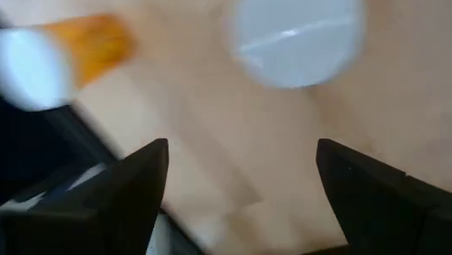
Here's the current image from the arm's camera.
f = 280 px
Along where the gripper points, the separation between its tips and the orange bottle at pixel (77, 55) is 4.7 centimeters.
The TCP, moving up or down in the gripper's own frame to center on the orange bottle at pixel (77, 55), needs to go 2.8 centimeters up.
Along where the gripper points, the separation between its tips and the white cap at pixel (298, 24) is 0.8 centimeters.
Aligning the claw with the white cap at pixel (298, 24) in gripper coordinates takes 1.7 centimeters right and 4.7 centimeters up.
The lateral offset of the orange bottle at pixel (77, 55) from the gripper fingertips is 8.6 centimeters left.
